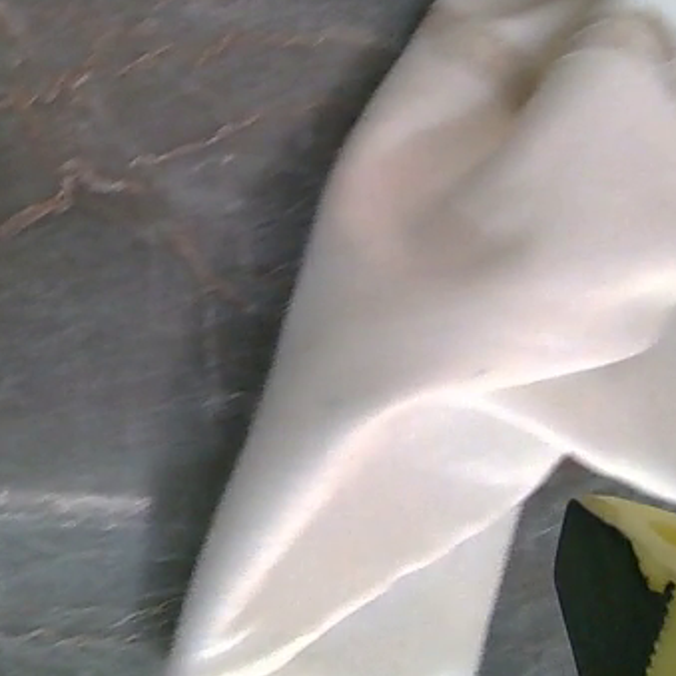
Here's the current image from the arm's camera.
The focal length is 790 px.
Aligning the claw with the white cloth located at <587, 250> in the gripper's frame takes 6.5 cm right and 1.0 cm up.
The axial distance from the jaws to the white cloth located at <587, 250> is 6.0 cm.
